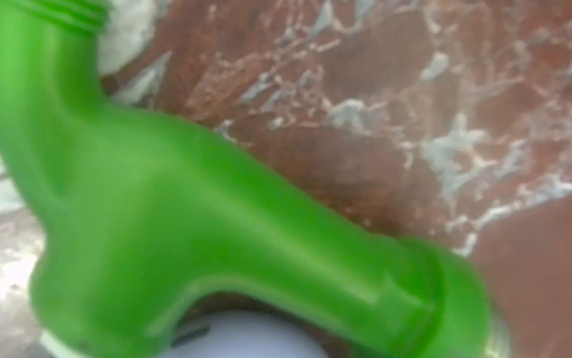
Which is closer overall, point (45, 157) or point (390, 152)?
point (45, 157)

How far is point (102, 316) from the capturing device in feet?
0.189

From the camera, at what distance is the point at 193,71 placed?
7.2cm

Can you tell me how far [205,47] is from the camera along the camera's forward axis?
7.1cm

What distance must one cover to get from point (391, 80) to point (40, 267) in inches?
2.86

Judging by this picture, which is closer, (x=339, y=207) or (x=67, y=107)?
(x=67, y=107)

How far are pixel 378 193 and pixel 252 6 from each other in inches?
1.79

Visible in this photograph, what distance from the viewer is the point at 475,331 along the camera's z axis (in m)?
0.075

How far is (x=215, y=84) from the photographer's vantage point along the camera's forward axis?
0.074 metres

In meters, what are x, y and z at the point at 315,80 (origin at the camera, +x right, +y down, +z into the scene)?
(0.005, -0.018, 0.079)

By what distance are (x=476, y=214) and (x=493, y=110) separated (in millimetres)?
22

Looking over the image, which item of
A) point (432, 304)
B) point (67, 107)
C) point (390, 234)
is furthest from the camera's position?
point (390, 234)

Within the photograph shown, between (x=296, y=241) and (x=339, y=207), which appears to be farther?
(x=339, y=207)

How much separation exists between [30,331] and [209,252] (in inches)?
2.17

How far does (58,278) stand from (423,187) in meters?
0.075

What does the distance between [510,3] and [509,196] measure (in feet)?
0.125

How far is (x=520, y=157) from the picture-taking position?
0.096 metres

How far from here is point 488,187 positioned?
0.319ft

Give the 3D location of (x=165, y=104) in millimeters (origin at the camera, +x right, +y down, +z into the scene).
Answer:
(-23, -13, 72)

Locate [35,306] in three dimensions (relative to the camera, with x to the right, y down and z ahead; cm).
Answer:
(-4.1, 2.0, 5.7)

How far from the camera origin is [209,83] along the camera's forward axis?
0.073m

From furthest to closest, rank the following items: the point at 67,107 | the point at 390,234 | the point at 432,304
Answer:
the point at 390,234, the point at 432,304, the point at 67,107

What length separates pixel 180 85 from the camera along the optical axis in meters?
0.072
